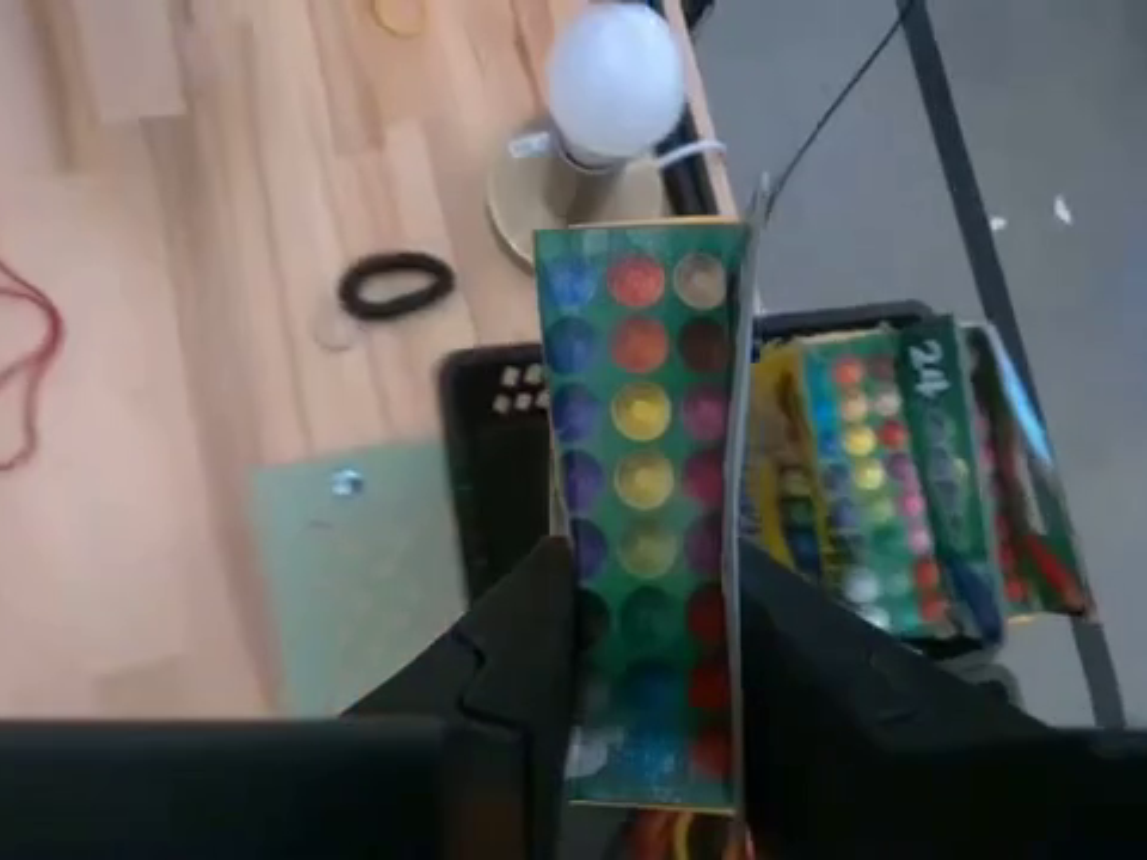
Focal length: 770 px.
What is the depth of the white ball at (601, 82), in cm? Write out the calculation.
Real size ~ 5.7 cm
Opposite edges: (548, 82), (684, 82)
Size in the image = 684 - 548 = 136 px
Distance = focal length * real size / size in the image = 770 * 5.7 / 136 = 32.3 cm
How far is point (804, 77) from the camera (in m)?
1.495
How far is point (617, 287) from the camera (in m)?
0.091
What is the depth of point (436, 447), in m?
0.254
